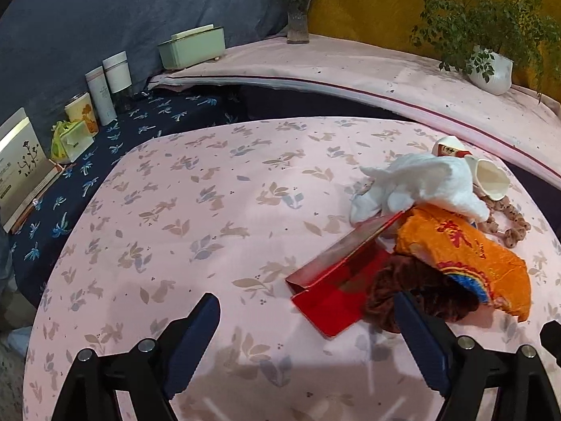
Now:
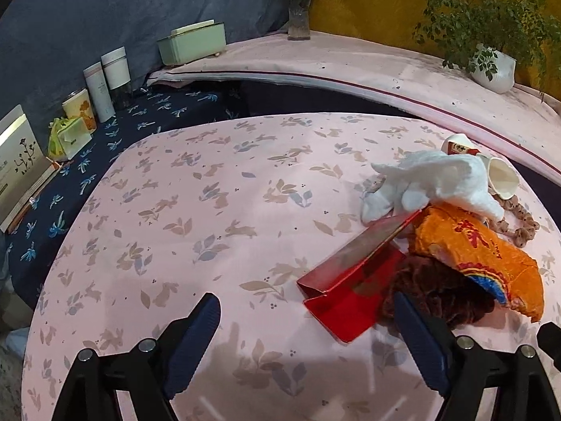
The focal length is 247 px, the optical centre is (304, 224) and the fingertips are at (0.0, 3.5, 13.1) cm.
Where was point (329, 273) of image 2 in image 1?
[314, 271]
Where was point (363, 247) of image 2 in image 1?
[349, 246]
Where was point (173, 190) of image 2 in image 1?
[172, 193]
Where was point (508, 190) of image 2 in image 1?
[499, 191]
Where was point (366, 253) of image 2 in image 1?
[348, 252]
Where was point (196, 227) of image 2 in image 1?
[193, 228]
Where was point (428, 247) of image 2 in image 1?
[408, 246]
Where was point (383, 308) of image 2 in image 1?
[366, 304]
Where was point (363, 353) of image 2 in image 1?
[348, 348]
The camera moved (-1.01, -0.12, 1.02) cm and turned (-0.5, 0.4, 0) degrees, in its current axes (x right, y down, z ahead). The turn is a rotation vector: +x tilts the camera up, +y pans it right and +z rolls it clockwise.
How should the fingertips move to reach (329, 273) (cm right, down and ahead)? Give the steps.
Match in image 1: (314, 271)
Lens distortion: small
Corrected for the turn = (314, 271) rotated by (0.5, -0.4, 0) degrees = (312, 269)
Parallax in x = 312 - 329 = -17 px
Pixels from centre = 312 - 304 = 8 px
Depth = (focal length * move right - pixels from centre * move ahead) / parallax = (247 * (-1.01) - 8 * 1.02) / (-17) = (-249.47 - 8.16) / (-17) = -257.63 / (-17) = 15.2 cm
Right of the camera = (x - centre x) * depth / focal length = (329 - 304) * 15.2 / 247 = 1.5 cm
Down from the camera = (y - centre y) * depth / focal length = (273 - 224) * 15.2 / 247 = 3.0 cm
Offset = (right, down, depth) - fingertips = (1.5, 3.0, 15.2) - (0.0, 3.5, 13.1) = (1.5, -0.5, 2.1) cm
Between the fingers? no
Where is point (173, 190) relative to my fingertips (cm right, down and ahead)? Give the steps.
Match in image 1: (172, 193)
Lens distortion: too large to triangulate
Depth ≈ 25.1 cm
Right of the camera ≈ -14.9 cm
Down from the camera ≈ -3.8 cm
Offset = (right, down, depth) - fingertips = (-14.9, -3.8, 25.1) - (0.0, 3.5, 13.1) = (-14.9, -7.3, 12.0) cm
Between the fingers? no
